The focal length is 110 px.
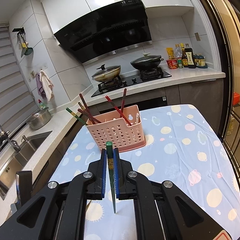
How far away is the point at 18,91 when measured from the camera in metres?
0.808

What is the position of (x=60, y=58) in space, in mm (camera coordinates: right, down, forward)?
(-574, -618, 902)

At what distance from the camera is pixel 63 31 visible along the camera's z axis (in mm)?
765

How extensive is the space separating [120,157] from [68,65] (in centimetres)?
109.5

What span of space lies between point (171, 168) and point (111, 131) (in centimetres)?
22.9

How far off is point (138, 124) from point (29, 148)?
36.29 inches

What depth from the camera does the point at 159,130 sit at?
18.28 inches

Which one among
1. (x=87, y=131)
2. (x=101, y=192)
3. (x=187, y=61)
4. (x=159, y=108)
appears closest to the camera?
(x=101, y=192)

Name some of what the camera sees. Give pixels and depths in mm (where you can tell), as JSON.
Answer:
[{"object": "green chopstick", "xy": [111, 171]}, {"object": "range hood", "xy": [109, 33], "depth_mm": 928}]

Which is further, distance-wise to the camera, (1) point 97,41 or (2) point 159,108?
(1) point 97,41

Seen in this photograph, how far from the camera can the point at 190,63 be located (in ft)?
2.991

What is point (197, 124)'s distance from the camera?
0.410 meters

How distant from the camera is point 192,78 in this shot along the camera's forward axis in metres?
0.725

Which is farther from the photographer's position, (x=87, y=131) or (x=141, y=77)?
(x=141, y=77)

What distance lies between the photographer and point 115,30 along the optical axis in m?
0.871

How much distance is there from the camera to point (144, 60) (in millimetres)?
912

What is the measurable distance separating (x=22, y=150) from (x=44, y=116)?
0.367 m

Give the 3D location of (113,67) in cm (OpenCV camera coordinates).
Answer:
(-5.6, -52.6, 106.2)
